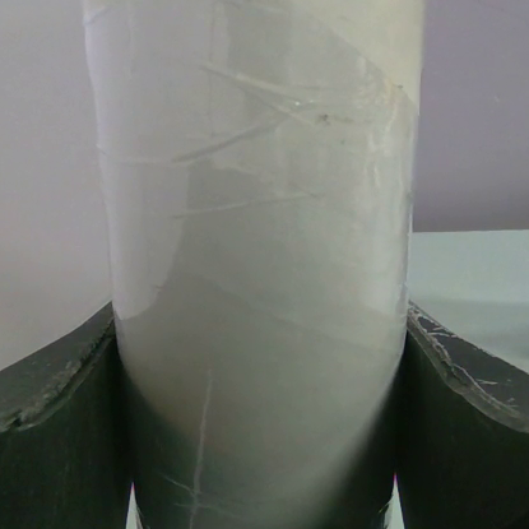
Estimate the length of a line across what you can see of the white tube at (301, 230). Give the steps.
True size ≈ 5.2 cm
Opposite edges: (110, 230), (408, 230)
Apparent size = 408 − 110 = 298 px
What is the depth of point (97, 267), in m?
0.92
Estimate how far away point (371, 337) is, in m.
0.09
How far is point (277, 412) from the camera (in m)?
0.09
